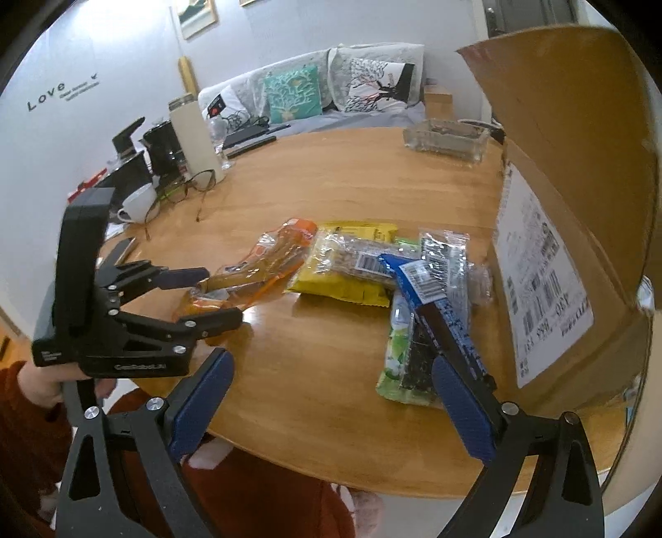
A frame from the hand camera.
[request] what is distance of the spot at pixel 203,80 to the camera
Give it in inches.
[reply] 59.5
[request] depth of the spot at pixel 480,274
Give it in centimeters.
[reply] 17.3
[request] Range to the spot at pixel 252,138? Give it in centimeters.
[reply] 132.8
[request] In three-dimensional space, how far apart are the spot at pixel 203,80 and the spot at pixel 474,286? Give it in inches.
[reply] 100.7
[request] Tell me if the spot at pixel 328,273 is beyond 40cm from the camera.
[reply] no
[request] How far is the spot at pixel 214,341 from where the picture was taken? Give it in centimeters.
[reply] 19.6
